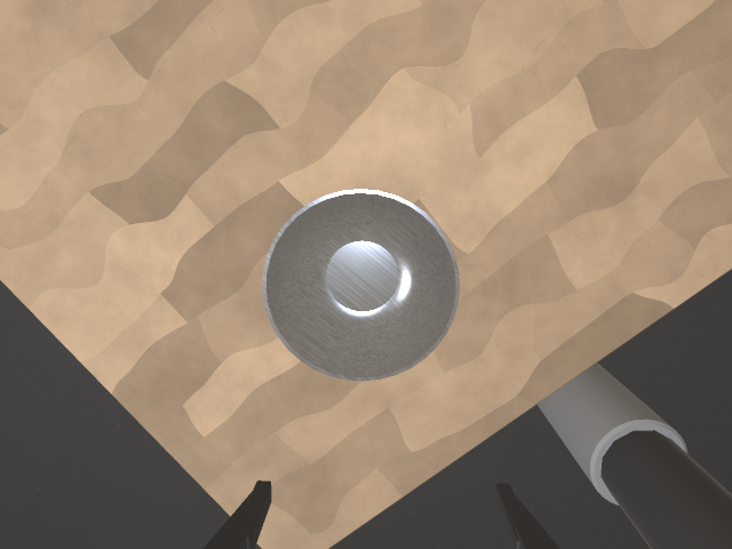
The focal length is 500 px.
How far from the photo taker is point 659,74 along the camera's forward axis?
39.6cm

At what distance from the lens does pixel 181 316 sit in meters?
0.443

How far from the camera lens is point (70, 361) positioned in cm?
113.4

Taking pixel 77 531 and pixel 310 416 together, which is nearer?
pixel 310 416

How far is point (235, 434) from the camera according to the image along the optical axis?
0.467 metres

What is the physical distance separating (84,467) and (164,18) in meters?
1.147

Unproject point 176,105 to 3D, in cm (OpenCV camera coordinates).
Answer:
(-15.3, -13.6, 40.6)

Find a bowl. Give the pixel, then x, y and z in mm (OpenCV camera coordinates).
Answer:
[360,285], at (-4, 10, 431)

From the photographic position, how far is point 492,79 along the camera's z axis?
39.8 cm

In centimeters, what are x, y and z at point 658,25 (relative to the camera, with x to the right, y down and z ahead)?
(23.1, -19.6, 38.8)

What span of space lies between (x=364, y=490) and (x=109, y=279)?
0.302m

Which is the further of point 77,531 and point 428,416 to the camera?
point 77,531

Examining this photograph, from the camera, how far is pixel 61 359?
1133mm

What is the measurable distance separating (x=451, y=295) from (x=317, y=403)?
0.543ft

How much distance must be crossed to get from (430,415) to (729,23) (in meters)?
0.407

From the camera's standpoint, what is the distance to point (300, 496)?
48.0 centimetres

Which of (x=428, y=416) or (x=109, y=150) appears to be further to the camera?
(x=428, y=416)

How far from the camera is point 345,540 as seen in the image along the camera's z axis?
1.223m
